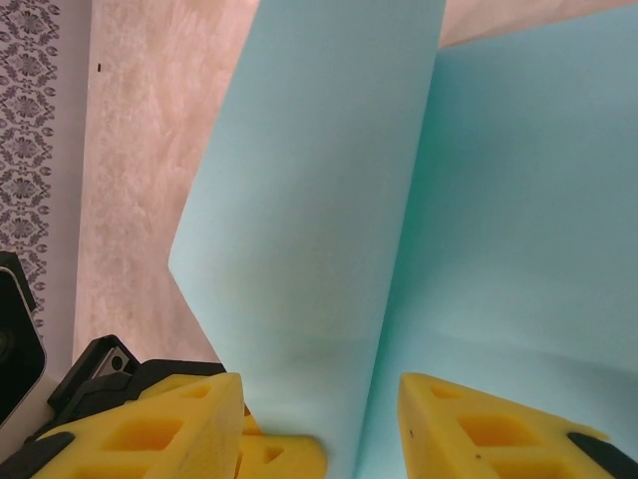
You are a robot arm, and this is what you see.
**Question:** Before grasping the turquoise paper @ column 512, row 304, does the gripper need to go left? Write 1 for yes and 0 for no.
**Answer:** 0

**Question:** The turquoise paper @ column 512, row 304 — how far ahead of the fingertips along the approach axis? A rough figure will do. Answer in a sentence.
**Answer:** To be level with the turquoise paper @ column 512, row 304, the gripper must still advance 0.03 metres.

